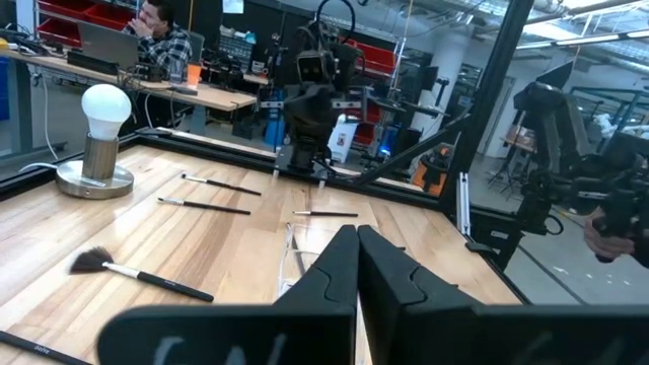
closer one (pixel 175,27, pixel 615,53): Pixel 175,27.
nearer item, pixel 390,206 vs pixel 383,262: Pixel 383,262.
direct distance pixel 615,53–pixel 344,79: 539.4cm.
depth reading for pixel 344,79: 57.0cm.
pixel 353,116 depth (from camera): 53.6cm.
